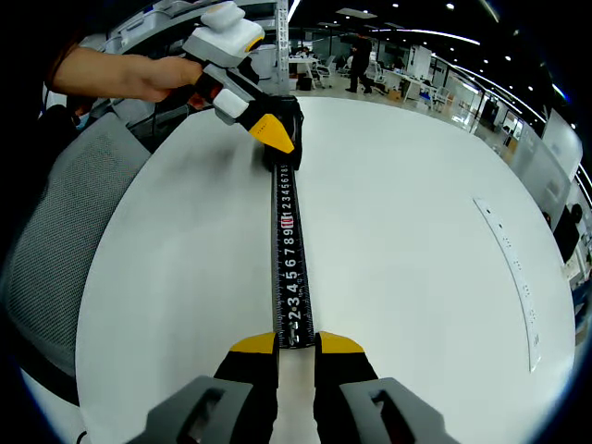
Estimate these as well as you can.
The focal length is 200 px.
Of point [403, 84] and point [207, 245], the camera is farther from point [403, 84].
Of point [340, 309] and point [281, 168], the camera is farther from point [281, 168].
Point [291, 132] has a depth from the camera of 195 millimeters.
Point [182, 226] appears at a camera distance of 184 millimeters.
